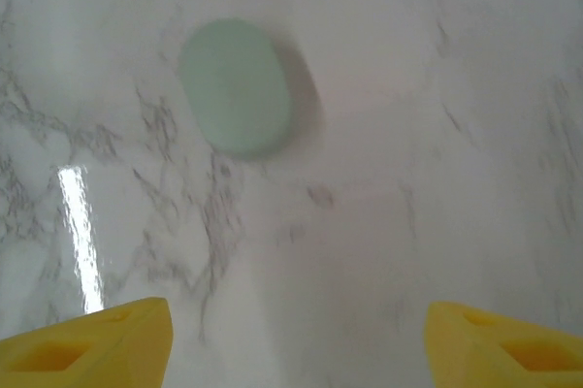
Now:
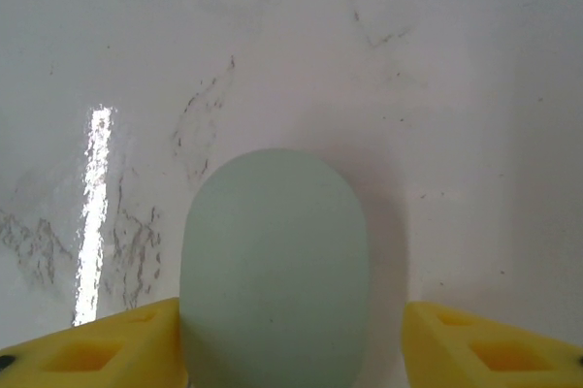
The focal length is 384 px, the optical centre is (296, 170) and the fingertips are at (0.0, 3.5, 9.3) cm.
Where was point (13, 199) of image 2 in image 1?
[77, 119]
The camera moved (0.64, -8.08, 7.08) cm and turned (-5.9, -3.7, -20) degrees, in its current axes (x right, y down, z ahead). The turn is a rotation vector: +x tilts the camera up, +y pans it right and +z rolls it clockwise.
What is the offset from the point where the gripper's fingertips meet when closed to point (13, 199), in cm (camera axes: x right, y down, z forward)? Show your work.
In image 1: (77, 119)
Lens distortion: small
With the camera's turn undone = (77, 119) rotated by (5.9, 3.7, 20) degrees = (140, 13)
Disparity in y = 13 - 199 = -186 px
Pixels from centre = 13 - 170 = -157 px
Depth = (focal length · move down - pixels from centre · move ahead) / disparity = (384 · (-8.08) - (-157) · 7.08) / (-186) = (-3102.72 - (-1111.56)) / (-186) = -1991.16 / (-186) = 10.7 cm
Right of the camera = (x - centre x) · depth / focal length = (13 - 296) · 10.7 / 384 = -7.9 cm
Down from the camera = (y - centre y) · depth / focal length = (199 - 170) · 10.7 / 384 = 0.8 cm
From the fingertips = (right, down, depth) - fingertips = (-7.9, 0.8, 10.7) - (0.0, 3.5, 9.3) = (-7.9, -2.7, 1.4) cm
Between the fingers? no
